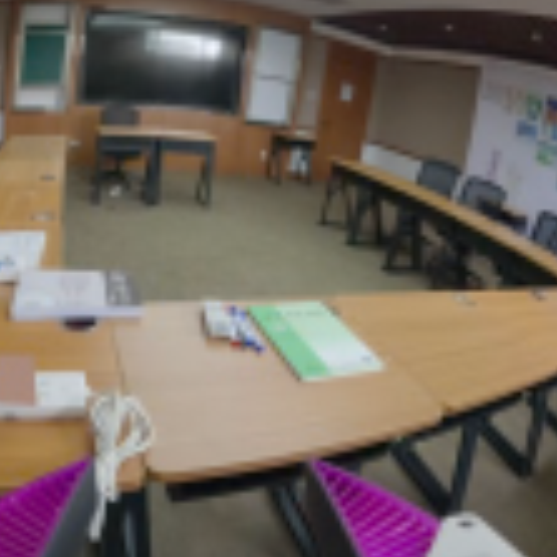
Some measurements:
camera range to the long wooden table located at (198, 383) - 0.75 m
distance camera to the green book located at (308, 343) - 0.94 m
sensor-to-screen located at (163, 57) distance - 5.42 m
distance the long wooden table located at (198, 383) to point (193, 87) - 5.94 m
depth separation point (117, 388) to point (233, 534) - 0.55 m
